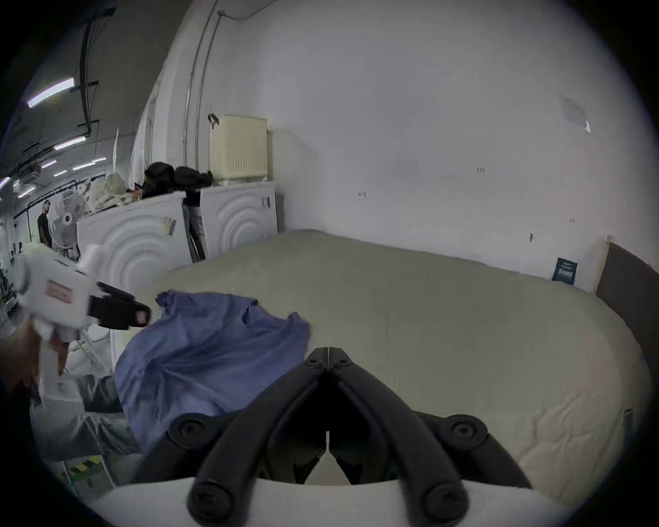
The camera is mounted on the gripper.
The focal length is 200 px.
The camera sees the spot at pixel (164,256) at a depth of 71 cm.
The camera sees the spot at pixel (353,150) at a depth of 102 cm.
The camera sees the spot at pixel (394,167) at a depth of 94 cm.
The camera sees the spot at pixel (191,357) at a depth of 31 cm.
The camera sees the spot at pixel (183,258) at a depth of 81 cm.
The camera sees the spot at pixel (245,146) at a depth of 110 cm.
